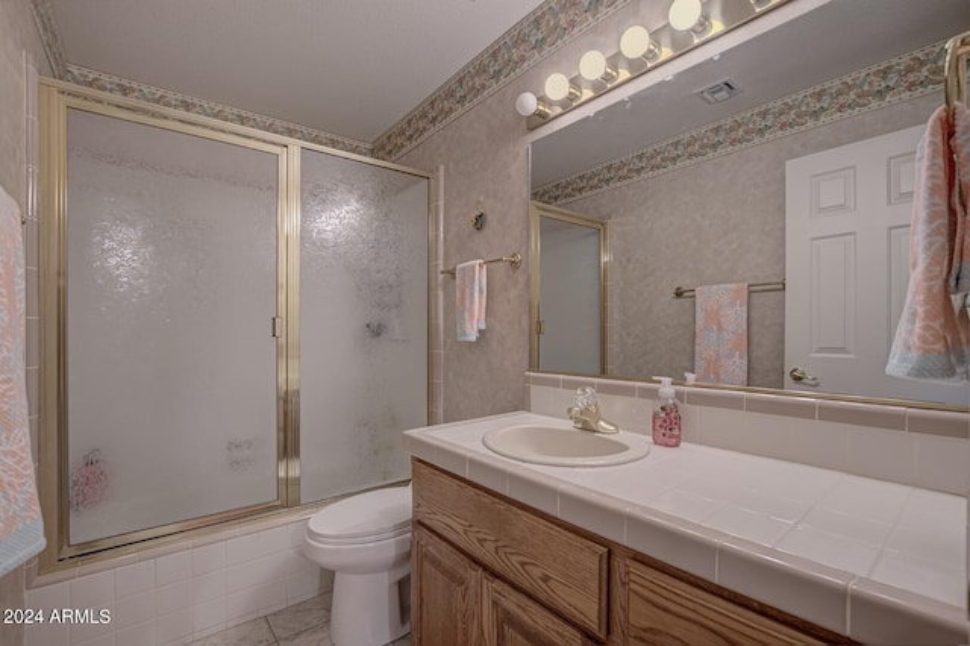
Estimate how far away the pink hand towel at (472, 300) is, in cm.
181.5
